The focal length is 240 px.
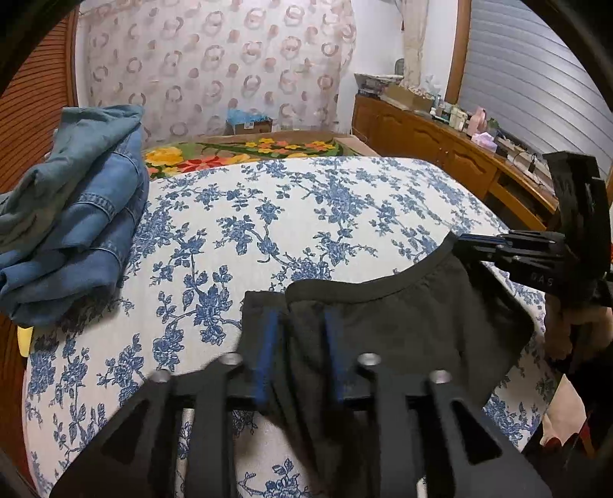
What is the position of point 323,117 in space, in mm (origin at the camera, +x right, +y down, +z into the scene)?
(212, -1283, 1880)

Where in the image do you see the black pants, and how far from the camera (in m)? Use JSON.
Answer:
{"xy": [402, 330], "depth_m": 0.158}

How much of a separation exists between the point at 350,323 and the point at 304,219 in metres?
0.129

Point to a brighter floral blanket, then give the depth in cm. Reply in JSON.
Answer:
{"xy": [249, 151], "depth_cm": 105.5}

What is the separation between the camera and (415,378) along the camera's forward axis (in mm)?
64

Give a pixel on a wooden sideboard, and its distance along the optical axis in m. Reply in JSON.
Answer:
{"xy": [441, 146], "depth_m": 1.205}

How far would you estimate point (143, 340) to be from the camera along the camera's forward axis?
0.140 metres

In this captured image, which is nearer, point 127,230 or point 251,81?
point 127,230

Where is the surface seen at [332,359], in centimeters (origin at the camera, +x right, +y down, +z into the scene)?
(1.1, 3.6, 7.9)

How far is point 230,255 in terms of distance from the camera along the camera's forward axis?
0.207 m

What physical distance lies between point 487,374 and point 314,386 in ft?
0.459

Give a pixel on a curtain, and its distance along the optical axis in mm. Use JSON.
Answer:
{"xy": [215, 69], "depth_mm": 1319}

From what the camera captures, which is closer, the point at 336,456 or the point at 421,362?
the point at 336,456

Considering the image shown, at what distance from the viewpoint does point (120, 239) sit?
0.555 feet

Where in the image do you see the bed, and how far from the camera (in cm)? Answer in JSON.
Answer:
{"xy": [345, 199], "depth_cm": 28.5}

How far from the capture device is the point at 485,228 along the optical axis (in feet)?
0.941

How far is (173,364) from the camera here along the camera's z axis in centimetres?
13.3

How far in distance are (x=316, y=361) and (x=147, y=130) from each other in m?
2.139

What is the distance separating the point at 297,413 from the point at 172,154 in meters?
1.238

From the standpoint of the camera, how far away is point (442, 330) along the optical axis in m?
0.159

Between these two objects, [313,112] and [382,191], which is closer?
[382,191]

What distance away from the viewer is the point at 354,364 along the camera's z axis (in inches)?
2.96
